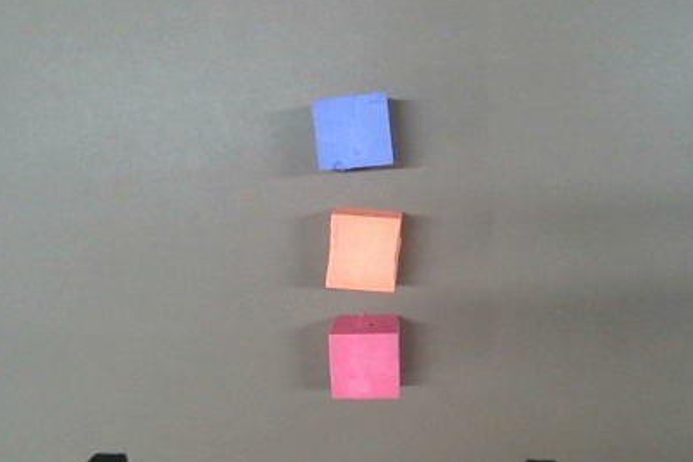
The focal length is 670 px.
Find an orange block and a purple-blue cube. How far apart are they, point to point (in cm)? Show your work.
Orange block: pixel (366, 237), depth ~ 56.1 cm
Purple-blue cube: pixel (350, 124), depth ~ 54.8 cm
Difference in the image plane ~ 9.2 cm
Depth difference = 56.1 - 54.8 = 1.3 cm
Total distance = sqrt(difference in the image plane**2 + depth difference**2) = sqrt(9.2**2 + 1.3**2) = 9.3 cm
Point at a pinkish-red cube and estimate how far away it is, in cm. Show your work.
Location: (366, 371)
Edges: (330, 357), (399, 357)
Size in the image = 399 - 330 = 69 px
Physical size ~ 6.0 cm
Depth = focal length * physical size / size in the image = 670 * 6.0 / 69 = 58.3 cm
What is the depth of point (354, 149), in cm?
55.1
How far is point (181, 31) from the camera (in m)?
0.601
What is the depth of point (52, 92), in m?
0.615
